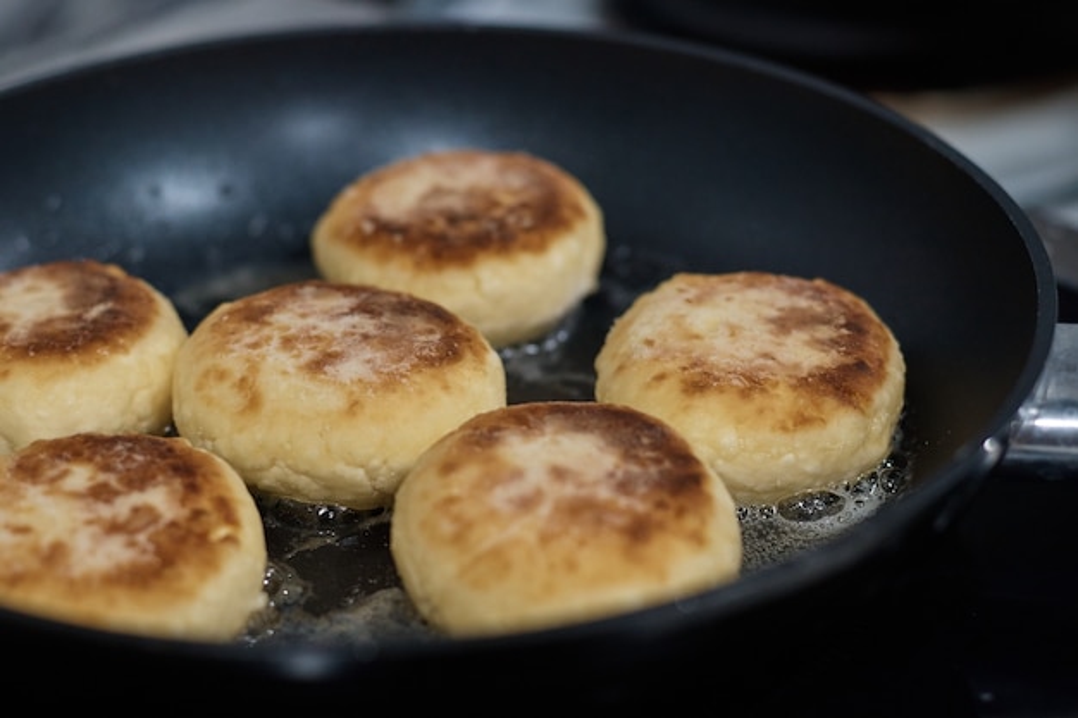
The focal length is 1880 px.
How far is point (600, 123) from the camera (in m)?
0.55
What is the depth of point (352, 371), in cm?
42.2
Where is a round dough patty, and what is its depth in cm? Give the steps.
Location: (560, 519)
Opposite edges: (391, 532), (732, 505)
Apparent size = sqrt((732 - 391)^2 + (532 - 505)^2) = 342 px
Real size ≈ 6.8 cm
Depth = focal length * real size / apparent size = 1880 * 6.8 / 342 = 37.4 cm
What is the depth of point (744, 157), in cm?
52.4
